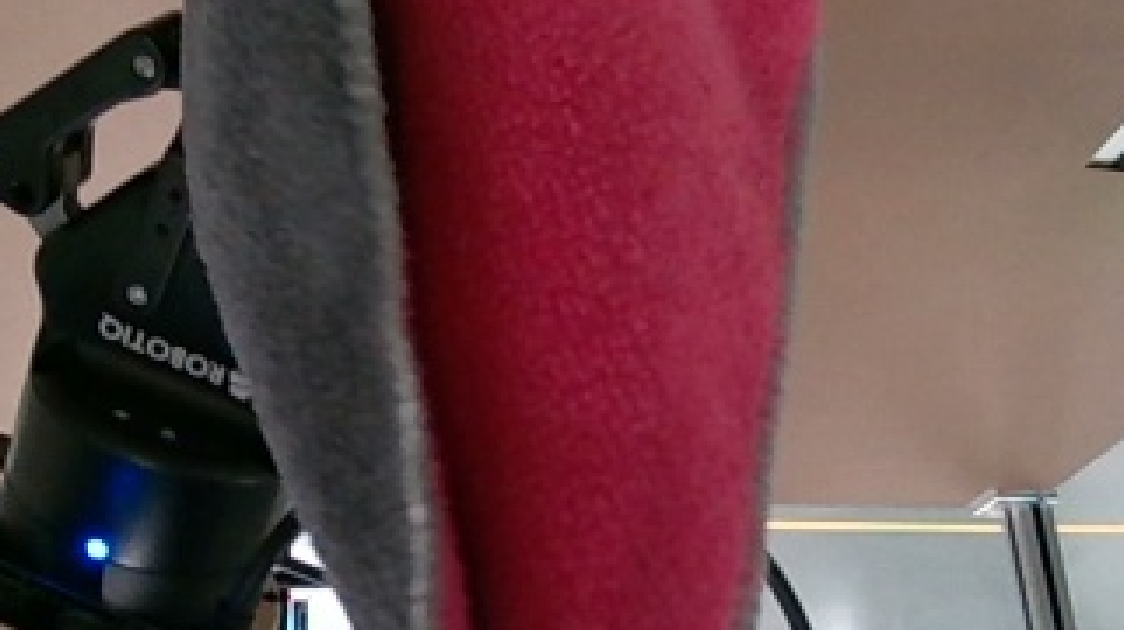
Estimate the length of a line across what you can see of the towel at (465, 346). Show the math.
Actual size ≈ 6.9 cm
Edge pixels: (236, 346), (782, 346)
Size in pixels = 782 − 236 = 546 px
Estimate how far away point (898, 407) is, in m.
1.13
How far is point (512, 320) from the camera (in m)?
0.15
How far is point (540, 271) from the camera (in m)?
0.15
